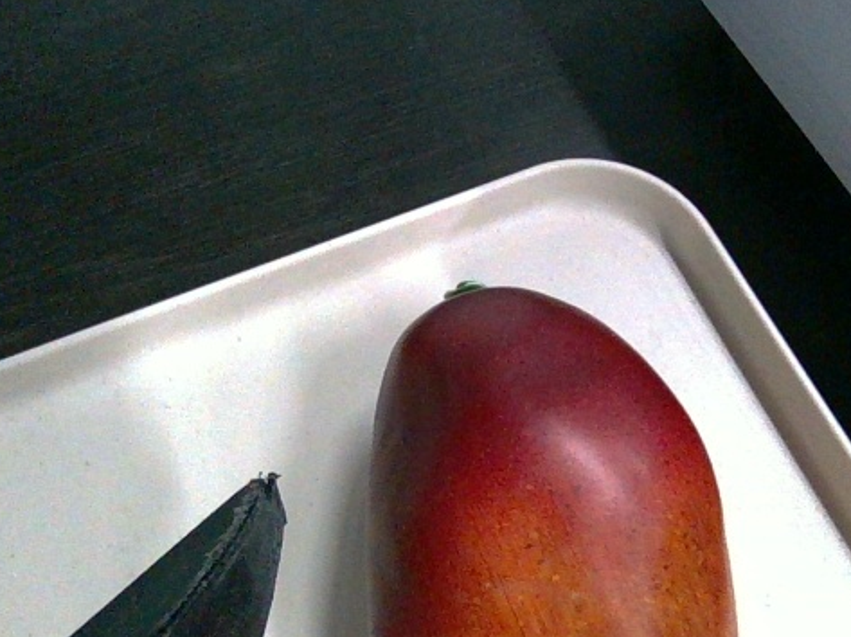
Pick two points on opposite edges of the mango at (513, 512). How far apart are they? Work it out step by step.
Physical size ≈ 5.5 cm
Edges: (376, 512), (722, 512)
Size in the image = 722 - 376 = 346 px
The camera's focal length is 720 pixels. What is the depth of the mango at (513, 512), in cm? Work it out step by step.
Depth = focal length · physical size / size in the image = 720 · 5.5 / 346 = 11.4 cm
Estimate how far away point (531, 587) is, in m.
0.101
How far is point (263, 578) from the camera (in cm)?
9.2
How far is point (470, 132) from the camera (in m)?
0.210
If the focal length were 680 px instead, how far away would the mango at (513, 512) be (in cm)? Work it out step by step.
Depth = focal length · physical size / size in the image = 680 · 5.5 / 346 = 10.8 cm
